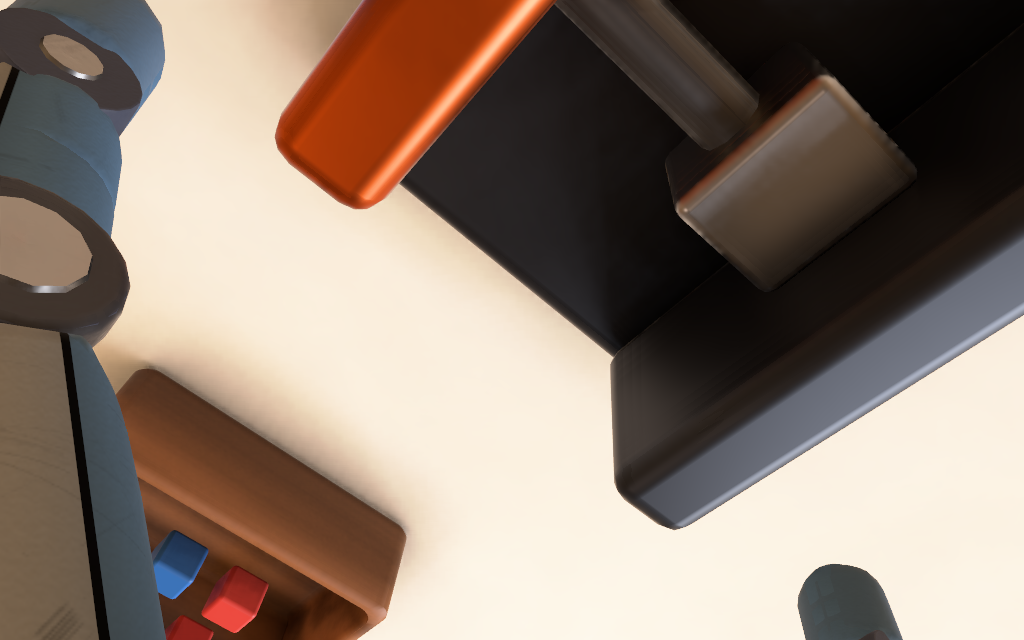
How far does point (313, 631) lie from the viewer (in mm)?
380

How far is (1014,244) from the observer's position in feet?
0.547

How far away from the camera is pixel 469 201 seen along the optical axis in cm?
24.9

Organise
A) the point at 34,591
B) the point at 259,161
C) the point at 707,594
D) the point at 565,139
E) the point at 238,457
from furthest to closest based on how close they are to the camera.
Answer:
1. the point at 707,594
2. the point at 238,457
3. the point at 259,161
4. the point at 565,139
5. the point at 34,591

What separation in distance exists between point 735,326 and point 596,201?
0.198ft

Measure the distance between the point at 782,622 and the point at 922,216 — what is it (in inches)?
11.02

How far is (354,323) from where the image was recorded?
0.316 meters

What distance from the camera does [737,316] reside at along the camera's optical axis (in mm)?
221

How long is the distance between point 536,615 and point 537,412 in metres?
0.140

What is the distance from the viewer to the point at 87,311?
0.063m

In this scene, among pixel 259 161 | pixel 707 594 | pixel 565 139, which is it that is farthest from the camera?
pixel 707 594

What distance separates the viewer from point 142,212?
0.296m

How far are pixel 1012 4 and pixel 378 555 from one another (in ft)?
1.031

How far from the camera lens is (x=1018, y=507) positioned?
1.109 feet

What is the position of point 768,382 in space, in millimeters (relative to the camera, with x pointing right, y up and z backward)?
(66, -16, -195)

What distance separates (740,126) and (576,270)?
0.259 ft

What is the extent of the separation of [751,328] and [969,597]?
0.853 feet

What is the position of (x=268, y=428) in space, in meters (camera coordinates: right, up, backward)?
(-0.112, -0.050, -0.352)

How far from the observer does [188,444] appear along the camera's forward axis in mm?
322

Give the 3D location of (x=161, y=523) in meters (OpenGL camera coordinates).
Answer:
(-0.177, -0.103, -0.385)

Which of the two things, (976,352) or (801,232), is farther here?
(976,352)

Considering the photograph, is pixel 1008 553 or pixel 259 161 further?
pixel 1008 553

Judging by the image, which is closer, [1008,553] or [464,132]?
[464,132]
